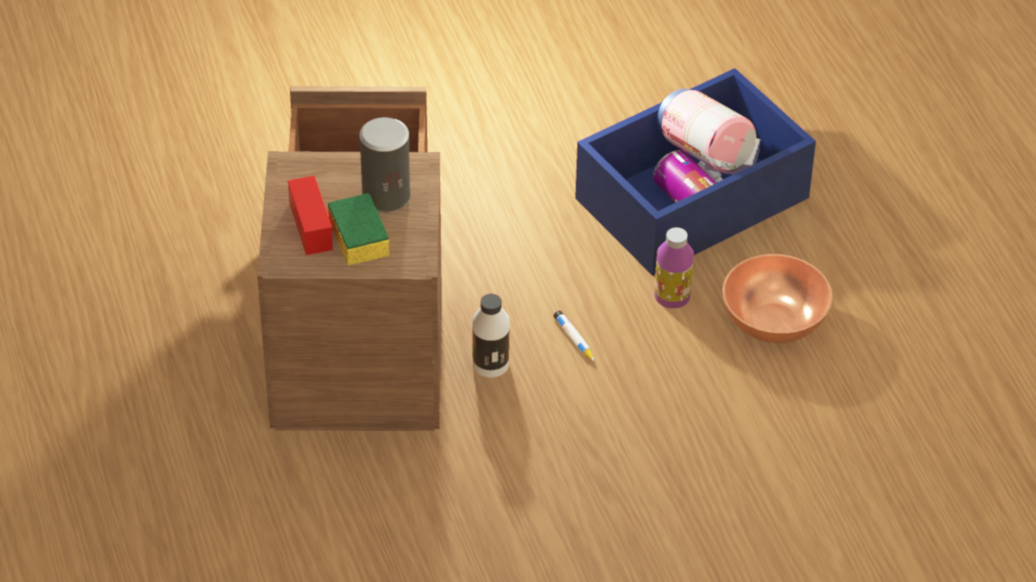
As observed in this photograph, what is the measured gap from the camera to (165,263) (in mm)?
4118

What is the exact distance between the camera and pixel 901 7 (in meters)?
4.546

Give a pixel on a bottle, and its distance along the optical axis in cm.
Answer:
[674, 270], 400.7 cm

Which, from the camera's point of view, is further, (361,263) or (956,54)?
(956,54)

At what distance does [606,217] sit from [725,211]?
0.182 meters

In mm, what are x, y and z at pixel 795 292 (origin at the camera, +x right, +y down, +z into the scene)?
(410, 2, 4071)

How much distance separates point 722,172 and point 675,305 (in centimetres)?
25.4

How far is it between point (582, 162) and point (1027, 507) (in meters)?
0.855

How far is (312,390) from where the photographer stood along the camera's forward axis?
383.1cm

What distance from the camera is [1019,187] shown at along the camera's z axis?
4.253 metres

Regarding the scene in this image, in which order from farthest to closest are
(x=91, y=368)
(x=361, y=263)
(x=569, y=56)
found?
(x=569, y=56) → (x=91, y=368) → (x=361, y=263)

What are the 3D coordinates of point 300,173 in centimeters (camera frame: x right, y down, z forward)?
(-30.1, -16.3, 381.0)

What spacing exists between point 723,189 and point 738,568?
0.633 meters

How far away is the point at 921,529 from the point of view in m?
3.781

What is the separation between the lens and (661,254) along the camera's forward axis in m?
4.009

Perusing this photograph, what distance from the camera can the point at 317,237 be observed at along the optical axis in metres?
3.680

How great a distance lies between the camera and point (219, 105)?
171.73 inches

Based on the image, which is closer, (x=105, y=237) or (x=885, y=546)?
(x=885, y=546)

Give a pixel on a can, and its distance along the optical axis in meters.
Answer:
[385, 163], 3.687 meters
